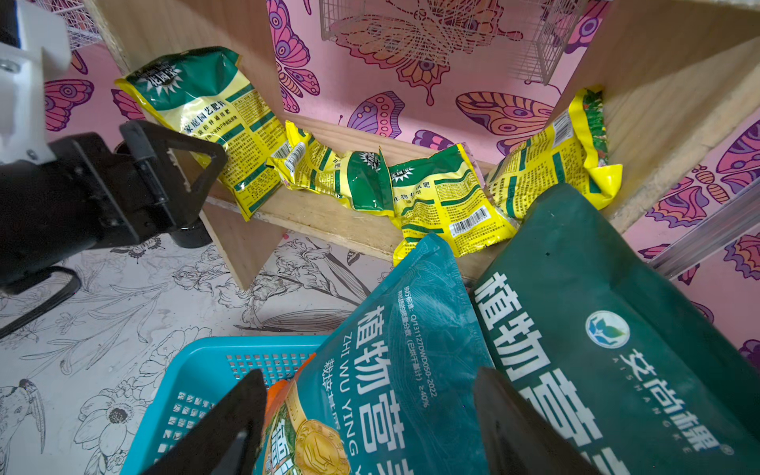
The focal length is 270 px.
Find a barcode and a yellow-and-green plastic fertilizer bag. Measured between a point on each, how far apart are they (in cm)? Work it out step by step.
Barcode: pixel (481, 215), depth ≈ 24.7 cm
Yellow-and-green plastic fertilizer bag: pixel (193, 90), depth ≈ 23.6 cm
Gap across the image ≈ 27.9 cm
Depth gap = 24.7 − 23.6 = 1.1 cm
Distance = √(gap across the image² + depth gap²) = √(27.9² + 1.1²) = 27.9 cm
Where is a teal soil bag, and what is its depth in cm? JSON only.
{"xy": [373, 411], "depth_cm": 18.3}
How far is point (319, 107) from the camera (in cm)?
58.6
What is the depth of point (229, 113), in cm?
25.4
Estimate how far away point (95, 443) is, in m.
0.325
